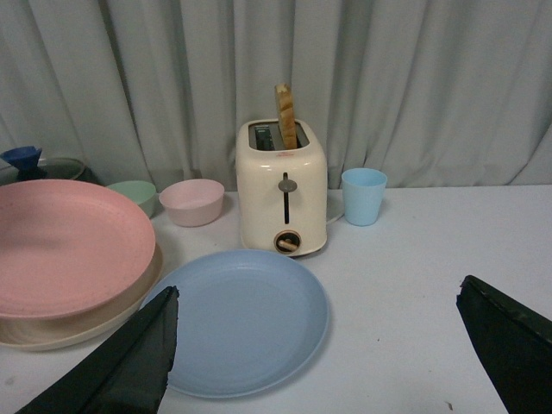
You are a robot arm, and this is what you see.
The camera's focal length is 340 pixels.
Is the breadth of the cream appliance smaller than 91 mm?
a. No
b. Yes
a.
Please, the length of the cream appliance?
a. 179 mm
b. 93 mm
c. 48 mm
a.
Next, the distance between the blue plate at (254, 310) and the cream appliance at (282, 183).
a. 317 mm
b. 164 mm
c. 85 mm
b.
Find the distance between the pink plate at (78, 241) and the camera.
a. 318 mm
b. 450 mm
b.
